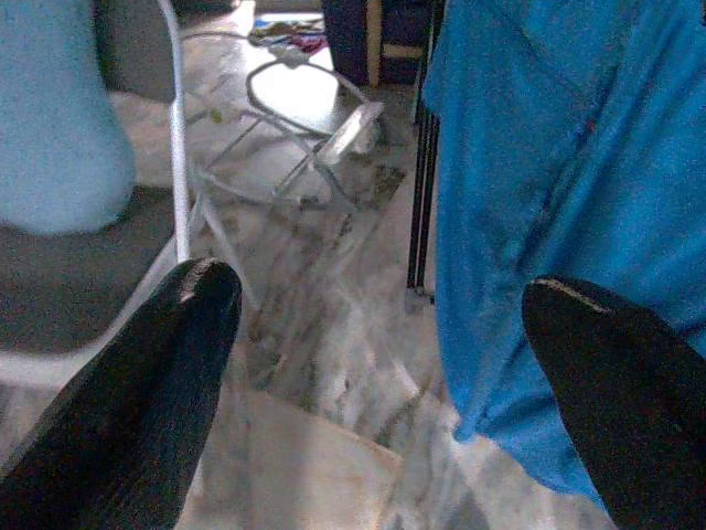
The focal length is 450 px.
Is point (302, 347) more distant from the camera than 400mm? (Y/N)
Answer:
Y
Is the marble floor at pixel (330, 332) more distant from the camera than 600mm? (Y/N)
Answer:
Y
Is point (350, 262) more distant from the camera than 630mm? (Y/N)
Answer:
Y
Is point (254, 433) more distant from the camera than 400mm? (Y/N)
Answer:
Y
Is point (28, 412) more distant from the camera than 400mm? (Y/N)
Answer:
Y
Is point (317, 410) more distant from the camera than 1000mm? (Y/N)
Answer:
N
